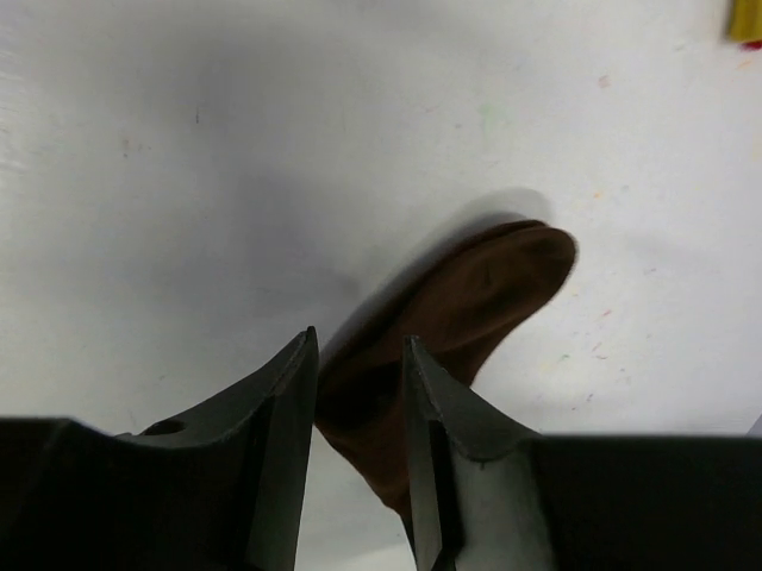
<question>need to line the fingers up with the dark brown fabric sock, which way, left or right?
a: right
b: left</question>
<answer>a</answer>
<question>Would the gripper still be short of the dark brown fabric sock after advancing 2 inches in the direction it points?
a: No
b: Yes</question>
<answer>b</answer>
